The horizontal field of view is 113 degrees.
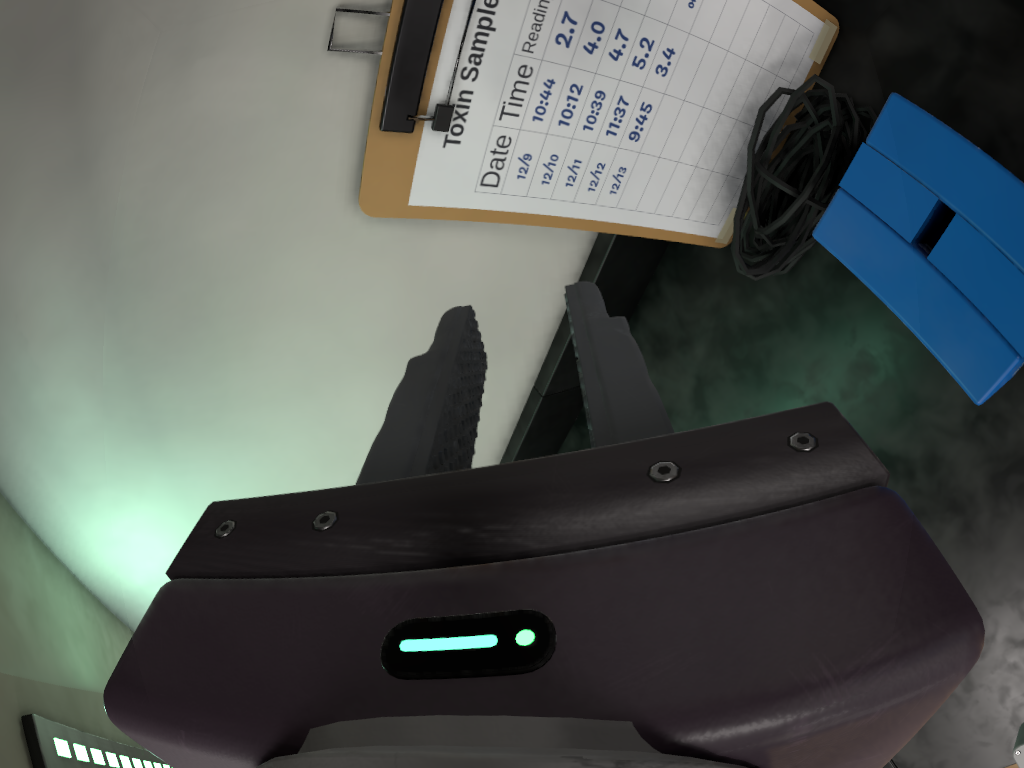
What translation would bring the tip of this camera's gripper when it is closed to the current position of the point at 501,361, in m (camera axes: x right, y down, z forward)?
(-0.015, -0.001, 0.333)

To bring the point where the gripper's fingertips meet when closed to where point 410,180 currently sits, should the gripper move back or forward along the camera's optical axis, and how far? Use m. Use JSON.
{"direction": "forward", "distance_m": 0.108}

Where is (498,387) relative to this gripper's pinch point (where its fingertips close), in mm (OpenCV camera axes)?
(-19, 25, 365)

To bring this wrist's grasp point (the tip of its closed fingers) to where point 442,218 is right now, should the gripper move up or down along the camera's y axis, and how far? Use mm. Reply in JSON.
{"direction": "up", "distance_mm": 85}

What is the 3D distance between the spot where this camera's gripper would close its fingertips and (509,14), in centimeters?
18.3

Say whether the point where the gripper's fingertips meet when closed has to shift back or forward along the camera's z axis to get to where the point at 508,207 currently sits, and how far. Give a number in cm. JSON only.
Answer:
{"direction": "forward", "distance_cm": 14.5}

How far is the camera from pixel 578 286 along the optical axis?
0.17 meters

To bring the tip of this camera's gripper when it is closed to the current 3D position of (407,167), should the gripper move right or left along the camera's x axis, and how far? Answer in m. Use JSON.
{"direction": "left", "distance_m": 0.066}

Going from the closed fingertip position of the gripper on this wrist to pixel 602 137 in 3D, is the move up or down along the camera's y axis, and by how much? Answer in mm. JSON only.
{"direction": "up", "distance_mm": 139}

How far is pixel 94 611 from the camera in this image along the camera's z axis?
390mm

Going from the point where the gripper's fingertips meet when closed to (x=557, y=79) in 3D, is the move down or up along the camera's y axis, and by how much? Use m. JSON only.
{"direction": "up", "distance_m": 0.158}

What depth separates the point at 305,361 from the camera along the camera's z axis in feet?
1.23

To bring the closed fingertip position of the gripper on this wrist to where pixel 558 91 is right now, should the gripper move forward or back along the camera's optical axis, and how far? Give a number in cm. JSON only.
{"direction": "forward", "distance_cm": 9.1}

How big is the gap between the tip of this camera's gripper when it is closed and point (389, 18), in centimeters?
18.1

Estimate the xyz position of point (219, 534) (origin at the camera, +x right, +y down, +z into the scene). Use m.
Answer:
(-0.049, 0.025, 0.076)

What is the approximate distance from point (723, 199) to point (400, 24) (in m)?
0.28

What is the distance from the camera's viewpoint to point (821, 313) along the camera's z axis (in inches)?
14.52

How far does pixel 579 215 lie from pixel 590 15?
14.3 cm

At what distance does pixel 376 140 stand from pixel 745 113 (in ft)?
0.86

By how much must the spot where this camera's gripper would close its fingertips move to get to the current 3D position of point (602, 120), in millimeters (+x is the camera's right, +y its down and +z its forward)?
(53, -147, 115)
